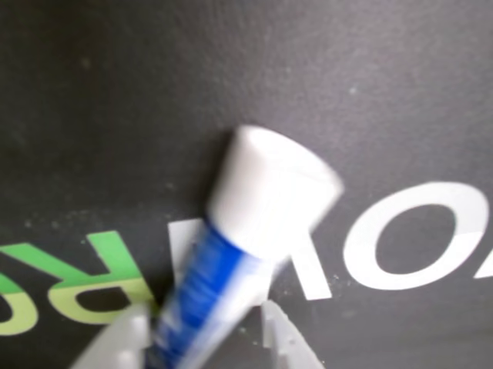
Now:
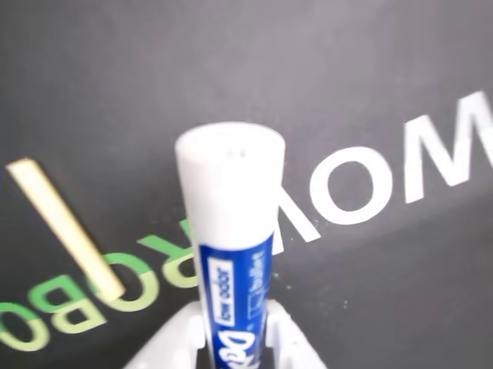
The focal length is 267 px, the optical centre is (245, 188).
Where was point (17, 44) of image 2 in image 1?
out of view
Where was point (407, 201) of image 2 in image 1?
[478, 275]
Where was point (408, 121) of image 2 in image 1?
out of view
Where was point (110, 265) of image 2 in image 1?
out of view
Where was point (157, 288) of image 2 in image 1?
[36, 315]
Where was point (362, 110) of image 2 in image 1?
out of view
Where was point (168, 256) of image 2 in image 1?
[59, 279]
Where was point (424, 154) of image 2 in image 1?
out of view
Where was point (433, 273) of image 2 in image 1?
[442, 349]
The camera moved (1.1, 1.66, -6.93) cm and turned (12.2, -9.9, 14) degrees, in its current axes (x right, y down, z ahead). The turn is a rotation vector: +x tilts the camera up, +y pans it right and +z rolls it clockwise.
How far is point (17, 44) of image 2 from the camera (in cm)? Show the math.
Match in image 1: out of view, so can't triangulate
Depth ~ 10.4 cm
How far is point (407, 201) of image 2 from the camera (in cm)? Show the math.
Match in image 1: (478, 275)
Lens distortion: small
Corrected for the turn = (478, 275) rotated by (-12.2, 9.9, -14) degrees = (630, 283)
Disparity in x = 630 - 407 = 223 px
Pixels from centre = 630 - 245 = 385 px
Depth = (focal length * move right - pixels from centre * move ahead) / disparity = (267 * 1.1 - 385 * (-6.93)) / 223 = (293.7 - (-2668.05)) / 223 = 2961.75 / 223 = 13.3 cm
